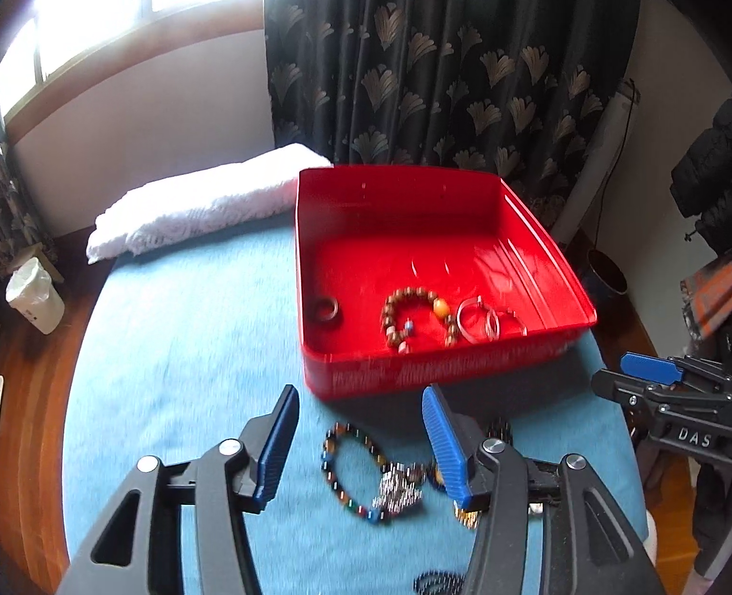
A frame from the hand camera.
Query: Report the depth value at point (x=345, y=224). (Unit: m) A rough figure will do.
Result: Roughly 0.34 metres from the viewpoint.
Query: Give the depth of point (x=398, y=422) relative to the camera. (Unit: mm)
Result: About 203 millimetres.
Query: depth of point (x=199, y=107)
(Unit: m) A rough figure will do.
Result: It's roughly 0.68 metres from the lens.
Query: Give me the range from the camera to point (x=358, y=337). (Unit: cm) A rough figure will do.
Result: The camera is 25 centimetres from point (x=358, y=337).
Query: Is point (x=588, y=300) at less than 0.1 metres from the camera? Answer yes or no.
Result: No
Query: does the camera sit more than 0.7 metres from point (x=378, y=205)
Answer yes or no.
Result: No
